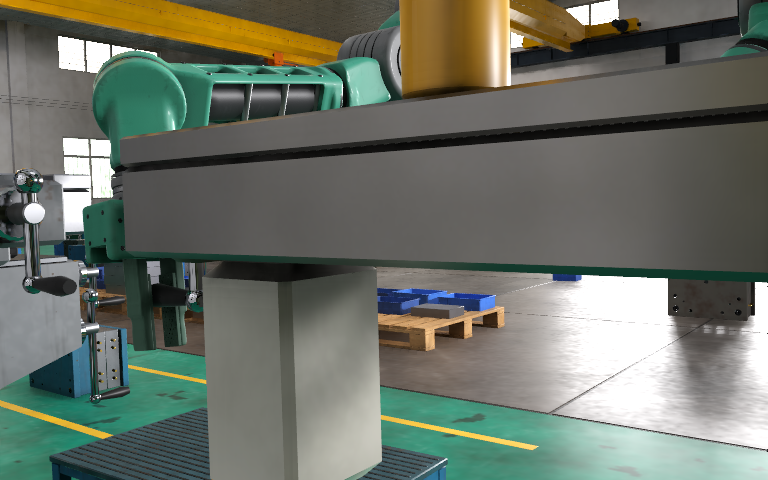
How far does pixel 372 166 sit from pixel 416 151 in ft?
0.088

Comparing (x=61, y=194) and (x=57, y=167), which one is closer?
(x=61, y=194)

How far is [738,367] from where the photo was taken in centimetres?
375.5

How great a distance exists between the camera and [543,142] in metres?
0.298

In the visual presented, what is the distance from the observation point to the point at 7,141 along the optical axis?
21.474 m

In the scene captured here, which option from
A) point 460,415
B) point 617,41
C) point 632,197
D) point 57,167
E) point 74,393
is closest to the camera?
point 632,197

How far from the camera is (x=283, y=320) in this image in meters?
0.528

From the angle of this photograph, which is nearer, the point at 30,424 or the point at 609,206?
the point at 609,206

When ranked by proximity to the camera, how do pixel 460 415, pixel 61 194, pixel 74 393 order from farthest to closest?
pixel 74 393, pixel 460 415, pixel 61 194

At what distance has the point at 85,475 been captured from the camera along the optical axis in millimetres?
2107

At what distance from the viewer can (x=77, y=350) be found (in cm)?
352.2

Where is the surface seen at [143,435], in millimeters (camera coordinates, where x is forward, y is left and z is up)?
(2365, 786, -639)

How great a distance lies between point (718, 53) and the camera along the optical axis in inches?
720.24

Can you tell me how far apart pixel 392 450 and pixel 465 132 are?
1.958 m

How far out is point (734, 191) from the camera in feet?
0.836

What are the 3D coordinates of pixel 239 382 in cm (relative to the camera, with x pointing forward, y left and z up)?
(55.8, 11.1, -11.0)

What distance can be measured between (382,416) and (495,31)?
9.424 ft

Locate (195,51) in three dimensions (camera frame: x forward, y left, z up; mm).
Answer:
(26364, 6872, 6872)

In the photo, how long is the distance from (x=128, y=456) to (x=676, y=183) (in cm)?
219.7

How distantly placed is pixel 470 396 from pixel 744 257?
10.432 ft

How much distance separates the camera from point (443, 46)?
0.332m

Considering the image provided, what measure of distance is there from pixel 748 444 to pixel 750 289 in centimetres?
304.9

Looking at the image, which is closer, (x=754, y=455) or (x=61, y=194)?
(x=61, y=194)
